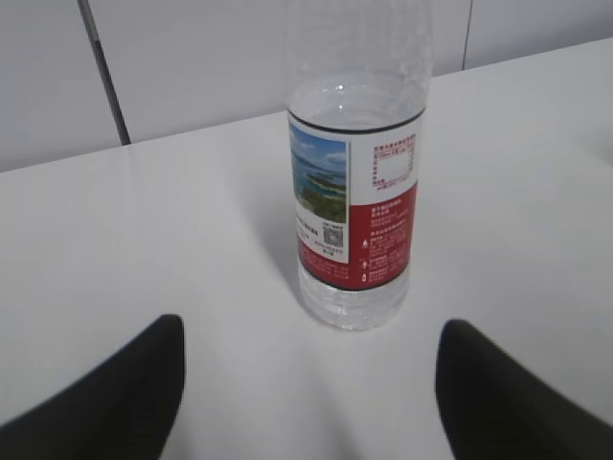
Is the bottle near (354,201) less than 2in away from the gripper tips or not?
No
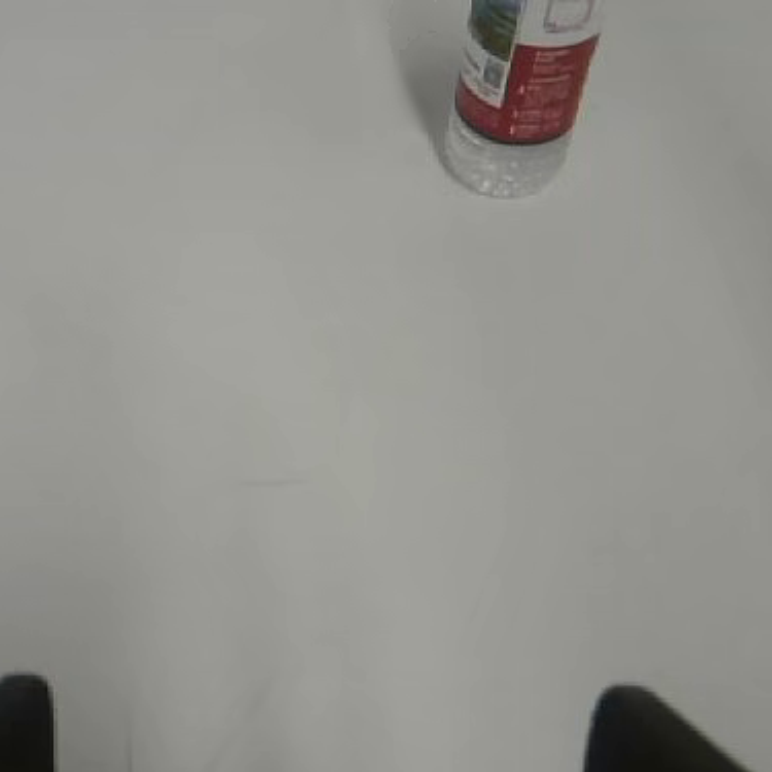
Is the red label near (530,83) less than 10in away from the gripper tips or not?
No
